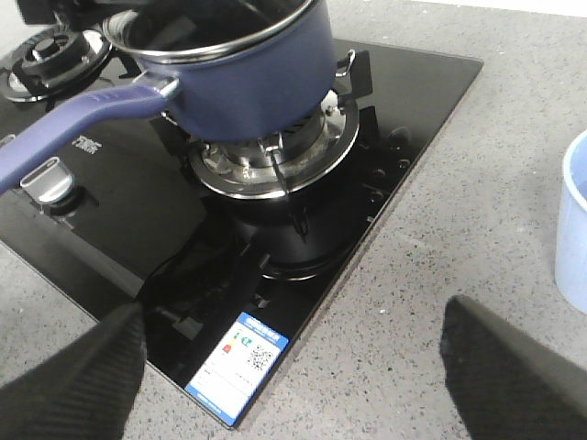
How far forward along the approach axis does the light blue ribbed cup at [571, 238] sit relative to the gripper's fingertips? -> 4.9 inches
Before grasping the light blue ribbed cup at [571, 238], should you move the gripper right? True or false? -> True
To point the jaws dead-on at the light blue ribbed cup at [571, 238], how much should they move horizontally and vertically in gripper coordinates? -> 5.9 inches right, 1.2 inches down
